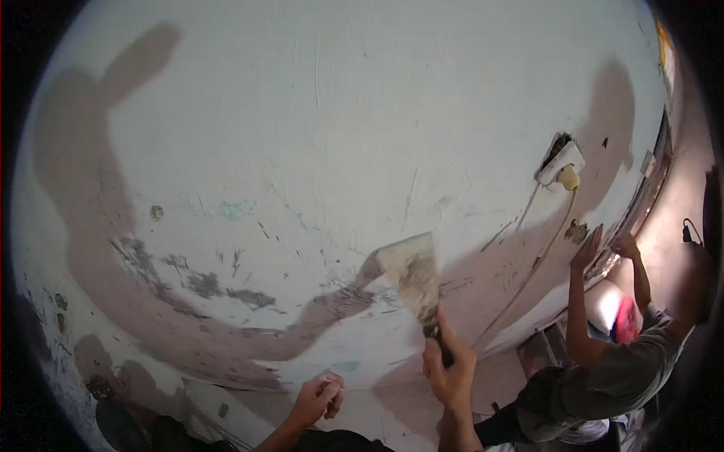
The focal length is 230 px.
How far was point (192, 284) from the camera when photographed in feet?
0.967

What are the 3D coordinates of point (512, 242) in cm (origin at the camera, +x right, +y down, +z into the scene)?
(25.9, 3.2, 35.3)

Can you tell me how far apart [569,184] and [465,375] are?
30.0cm

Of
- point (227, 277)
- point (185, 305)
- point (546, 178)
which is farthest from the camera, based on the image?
point (185, 305)

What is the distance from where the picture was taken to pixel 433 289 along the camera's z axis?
28.5 cm

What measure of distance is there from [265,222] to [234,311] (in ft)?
0.813

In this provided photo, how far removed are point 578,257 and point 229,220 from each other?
0.786 metres

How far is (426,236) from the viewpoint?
0.291 meters

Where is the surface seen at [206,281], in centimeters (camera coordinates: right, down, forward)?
(-25.4, 9.1, 29.3)

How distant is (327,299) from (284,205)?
195 millimetres

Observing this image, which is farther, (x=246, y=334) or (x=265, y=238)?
(x=246, y=334)

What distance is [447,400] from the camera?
0.791ft

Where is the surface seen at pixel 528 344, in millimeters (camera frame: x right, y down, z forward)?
(1217, 913, 1262)

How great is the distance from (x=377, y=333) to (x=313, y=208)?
37.8 centimetres

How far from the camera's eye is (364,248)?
29.2 centimetres

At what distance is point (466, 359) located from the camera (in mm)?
240

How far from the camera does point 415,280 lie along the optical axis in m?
0.289

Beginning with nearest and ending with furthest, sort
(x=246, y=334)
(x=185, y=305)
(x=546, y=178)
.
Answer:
(x=546, y=178) < (x=185, y=305) < (x=246, y=334)

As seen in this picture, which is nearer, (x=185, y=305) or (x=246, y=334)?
(x=185, y=305)

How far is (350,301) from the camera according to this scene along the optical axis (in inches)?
14.81

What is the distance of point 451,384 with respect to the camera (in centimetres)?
24.1

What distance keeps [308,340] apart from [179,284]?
12.28 inches

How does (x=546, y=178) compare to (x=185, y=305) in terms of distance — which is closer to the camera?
(x=546, y=178)
